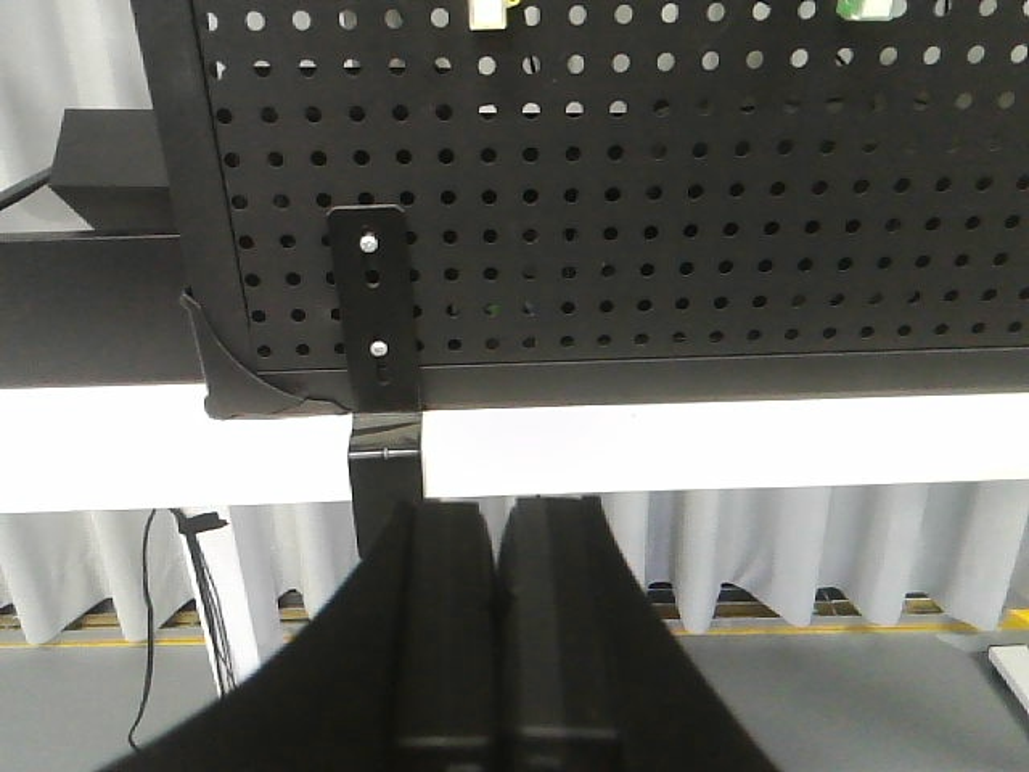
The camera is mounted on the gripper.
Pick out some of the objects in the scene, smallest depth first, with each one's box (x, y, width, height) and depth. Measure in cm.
1. black perforated metal panel: [195, 0, 834, 372], 31.5 cm
2. black metal bracket: [328, 206, 95, 347], 32.1 cm
3. black metal bracket: [50, 109, 127, 124], 35.2 cm
4. black cable: [170, 508, 66, 187], 72.3 cm
5. white corrugated panel: [0, 482, 1029, 161], 127.8 cm

